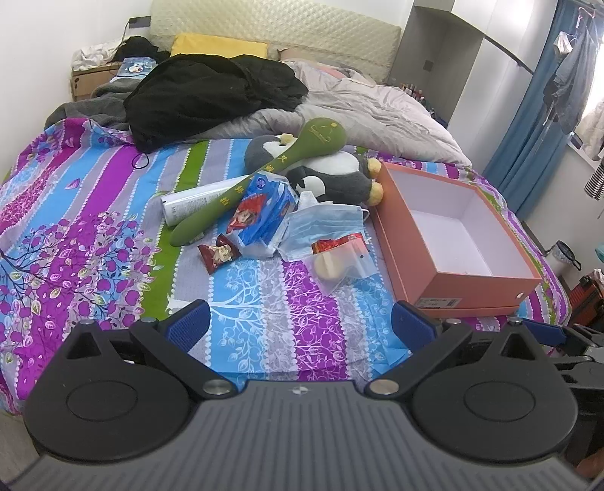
Question: Distance of the surface at (222, 311) relative to the surface at (270, 328)? In centimeters, please. Number only.
Answer: 7.4

Question: Find a black garment and give the pixel. It may not be in the frame, in which case answer "null".
Answer: (211, 94)

Question: Which is closest to the camera between the surface at (157, 43) and the surface at (95, 124)?
Answer: surface at (95, 124)

Question: Is there a white tube in this image?
Answer: Yes

Question: Does this frame include the small red snack packet?
Answer: Yes

